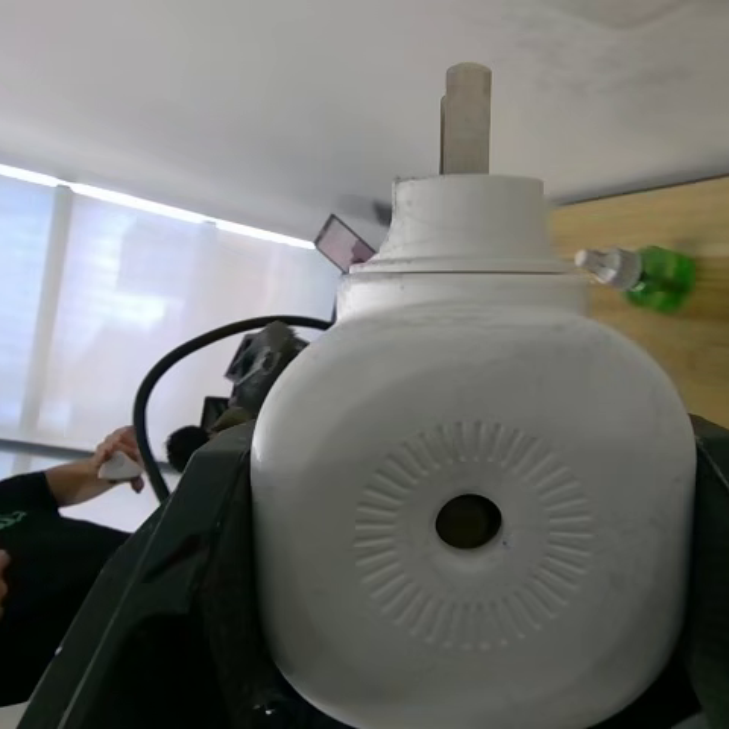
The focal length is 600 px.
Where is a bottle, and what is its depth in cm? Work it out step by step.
Location: (655, 277)
Endpoints: (576, 257), (691, 288)
Span in pixels = √((691 − 576)² + (288 − 257)²) = 119 px
Real span ≈ 8.3 cm
Depth = focal length × real span ÷ span in pixels = 600 × 8.3 ÷ 119 = 41.8 cm
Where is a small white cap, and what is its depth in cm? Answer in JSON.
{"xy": [614, 266], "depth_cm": 40.7}
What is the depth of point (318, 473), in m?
0.071
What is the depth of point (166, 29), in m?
0.435
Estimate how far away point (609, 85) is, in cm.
35.2
